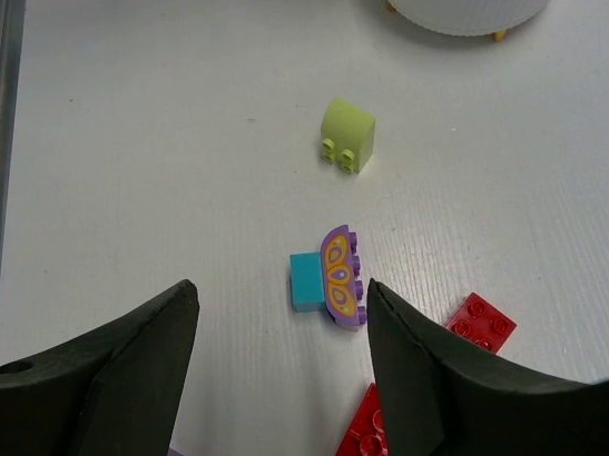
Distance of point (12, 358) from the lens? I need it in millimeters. 299 millimeters
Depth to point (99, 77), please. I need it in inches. 14.8 inches
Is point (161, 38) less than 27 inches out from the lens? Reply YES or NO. YES
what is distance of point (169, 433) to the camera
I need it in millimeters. 119 millimeters
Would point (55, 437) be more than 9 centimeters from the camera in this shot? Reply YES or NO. NO
